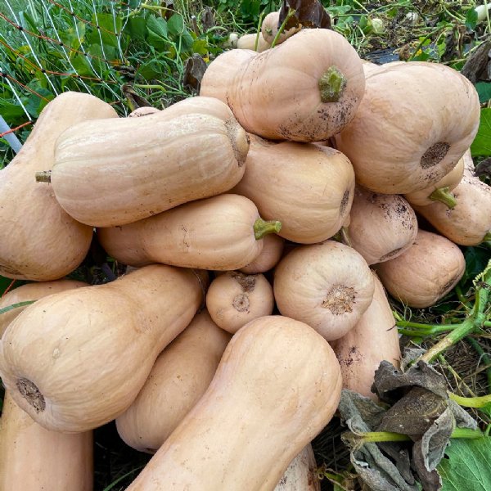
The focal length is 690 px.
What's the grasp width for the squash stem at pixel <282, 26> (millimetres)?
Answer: I'd put it at 7 mm.
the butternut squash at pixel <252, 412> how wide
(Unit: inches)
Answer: I'd put it at 5.2 in.
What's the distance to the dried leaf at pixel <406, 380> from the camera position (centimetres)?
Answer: 83.8 cm from the camera.
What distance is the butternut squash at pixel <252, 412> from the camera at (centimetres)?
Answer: Estimated at 80.5 cm.
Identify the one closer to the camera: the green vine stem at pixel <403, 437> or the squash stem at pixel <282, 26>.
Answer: Going with the green vine stem.
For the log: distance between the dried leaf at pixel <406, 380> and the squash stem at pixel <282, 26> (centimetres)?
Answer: Estimated: 53.8 cm.
